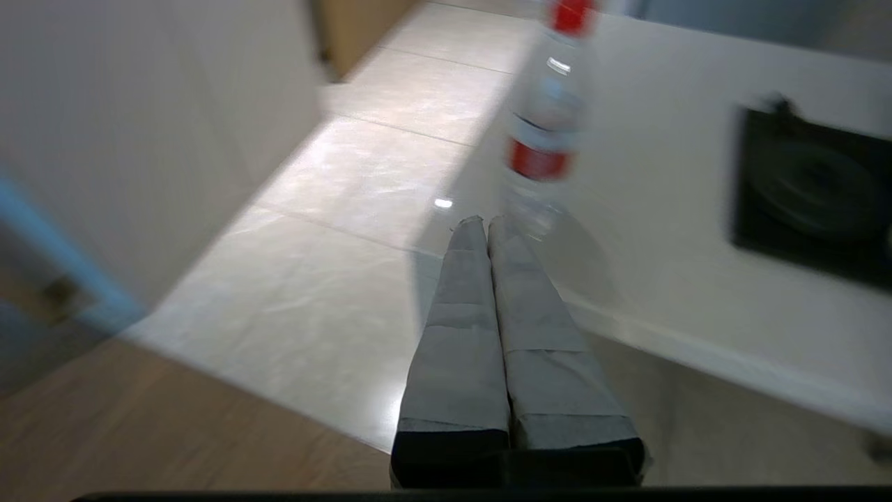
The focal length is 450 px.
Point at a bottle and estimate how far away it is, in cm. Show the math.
Position in the image: (552, 93)
Endpoints: (512, 106), (583, 123)
Size in the image = sqrt((583 - 512)^2 + (123 - 106)^2) = 73 px
Real size ≈ 6.2 cm
Distance = focal length * real size / size in the image = 450 * 6.2 / 73 = 38.2 cm
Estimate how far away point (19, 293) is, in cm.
130.8
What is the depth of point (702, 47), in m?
0.702
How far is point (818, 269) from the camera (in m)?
0.438
